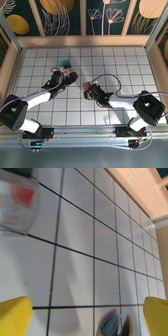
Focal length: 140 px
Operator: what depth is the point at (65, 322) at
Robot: 0.216 m
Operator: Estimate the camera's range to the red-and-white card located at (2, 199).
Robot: 0.145 m
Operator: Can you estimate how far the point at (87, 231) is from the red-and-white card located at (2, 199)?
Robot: 0.188 m
